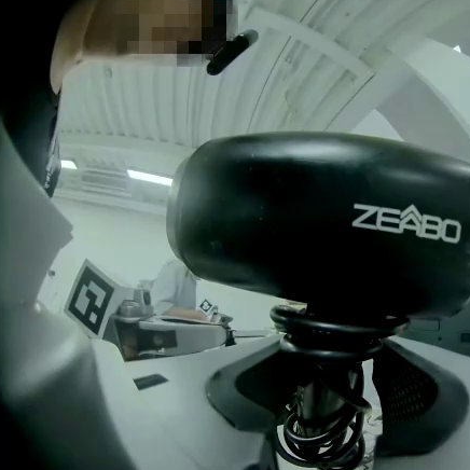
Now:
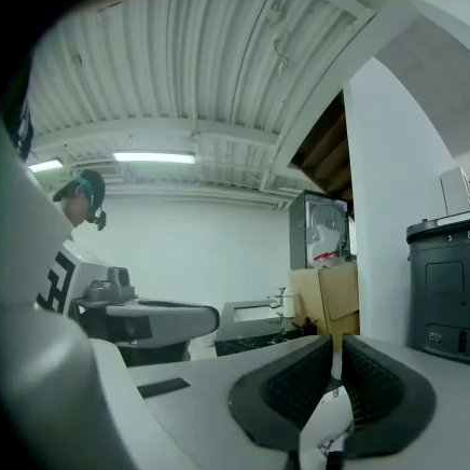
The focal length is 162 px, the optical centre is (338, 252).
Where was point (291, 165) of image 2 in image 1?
hidden
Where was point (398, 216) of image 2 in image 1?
hidden
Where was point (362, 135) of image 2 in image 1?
hidden
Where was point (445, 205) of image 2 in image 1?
hidden
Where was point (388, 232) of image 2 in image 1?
hidden
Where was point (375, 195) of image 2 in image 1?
hidden
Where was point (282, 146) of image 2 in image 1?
hidden
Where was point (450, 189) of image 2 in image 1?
hidden
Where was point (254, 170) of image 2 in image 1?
hidden
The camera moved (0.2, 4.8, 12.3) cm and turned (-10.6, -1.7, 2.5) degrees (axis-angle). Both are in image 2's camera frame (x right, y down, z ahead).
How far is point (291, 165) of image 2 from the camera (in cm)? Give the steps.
In image 1: hidden, so can't triangulate
Depth ≈ 212.5 cm
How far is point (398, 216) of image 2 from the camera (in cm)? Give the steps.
In image 1: hidden, so can't triangulate
Depth ≈ 100.8 cm
